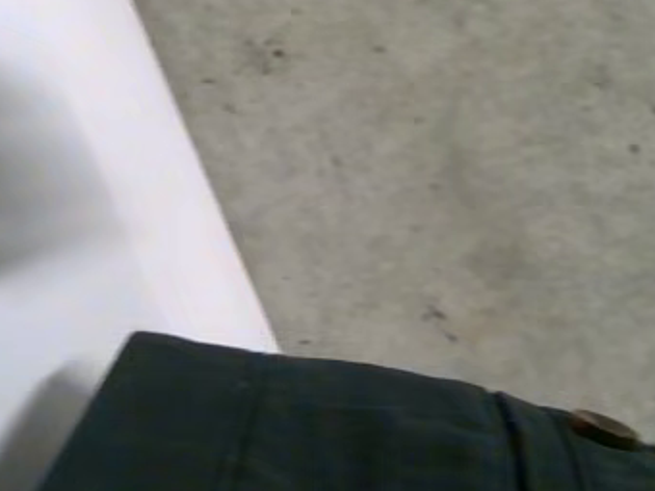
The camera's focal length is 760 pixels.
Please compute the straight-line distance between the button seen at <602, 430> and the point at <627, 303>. 13.2 inches
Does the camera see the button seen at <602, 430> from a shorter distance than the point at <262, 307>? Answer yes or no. Yes
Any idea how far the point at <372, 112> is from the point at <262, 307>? 6.0 inches
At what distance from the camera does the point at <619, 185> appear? 19.1 inches
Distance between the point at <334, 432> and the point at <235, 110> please 13.9 inches
